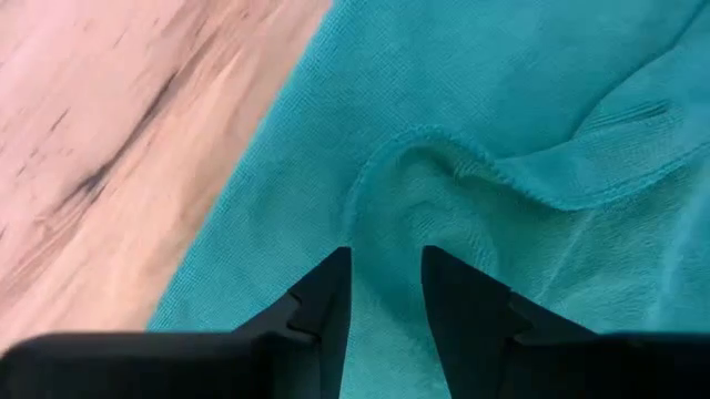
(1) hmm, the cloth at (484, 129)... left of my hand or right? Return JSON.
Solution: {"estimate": "right"}
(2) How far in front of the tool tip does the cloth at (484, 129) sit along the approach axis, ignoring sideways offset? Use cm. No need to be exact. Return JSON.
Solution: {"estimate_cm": 2}
